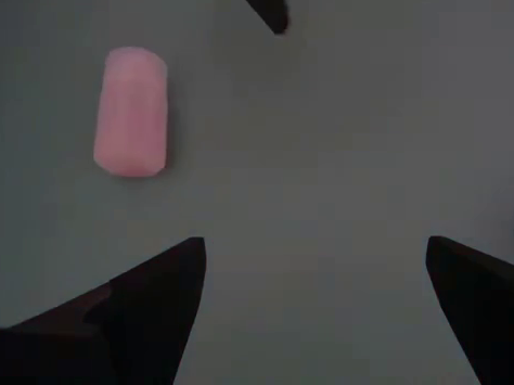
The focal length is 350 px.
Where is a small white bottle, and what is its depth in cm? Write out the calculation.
Pixel: (132, 112)
Edges: (129, 176), (134, 47)
Apparent size = sqrt((134 - 129)^2 + (176 - 47)^2) = 129 px
Physical size: about 6.7 cm
Depth = focal length * physical size / apparent size = 350 * 6.7 / 129 = 18.2 cm
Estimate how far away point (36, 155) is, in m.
0.190
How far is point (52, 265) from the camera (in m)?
0.169
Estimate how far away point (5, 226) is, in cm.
17.6
